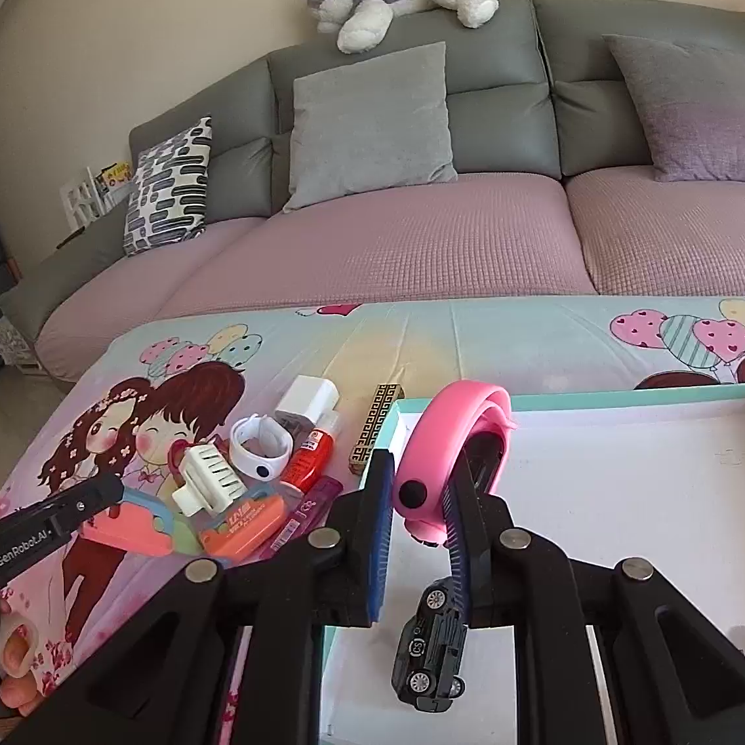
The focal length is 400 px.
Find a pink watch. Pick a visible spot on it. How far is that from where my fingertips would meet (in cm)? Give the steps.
Where the fingertips would meet: at (416, 466), depth ≈ 12.9 cm
Pink watch: at (465, 420), depth ≈ 11.3 cm
Forward = object depth − fingertip depth = 11.3 − 12.9 = -1.6 cm
Right of the fingertips ≈ 1.4 cm
Down from the fingertips ≈ -1.8 cm
Distance = √(forward² + right² + down²) = √((-1.6)² + 1.4² + (-1.8)²) = 2.8 cm
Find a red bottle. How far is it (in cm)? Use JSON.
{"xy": [309, 459], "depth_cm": 28.4}
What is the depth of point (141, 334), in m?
0.555
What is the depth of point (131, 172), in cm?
147.4
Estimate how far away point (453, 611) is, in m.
0.168
